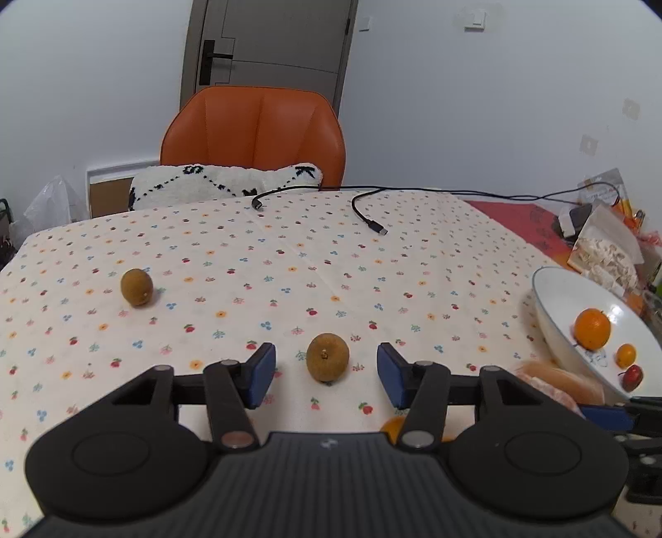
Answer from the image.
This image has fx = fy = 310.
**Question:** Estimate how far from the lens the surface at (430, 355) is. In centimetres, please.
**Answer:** 21 centimetres

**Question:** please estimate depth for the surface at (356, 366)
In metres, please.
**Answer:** 0.19 metres

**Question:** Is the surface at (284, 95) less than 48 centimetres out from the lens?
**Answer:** no

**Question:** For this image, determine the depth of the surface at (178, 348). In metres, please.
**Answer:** 0.18 metres

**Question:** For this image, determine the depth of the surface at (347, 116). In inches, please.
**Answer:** 62 inches

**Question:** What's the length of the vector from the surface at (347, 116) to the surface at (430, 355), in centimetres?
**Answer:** 167 centimetres

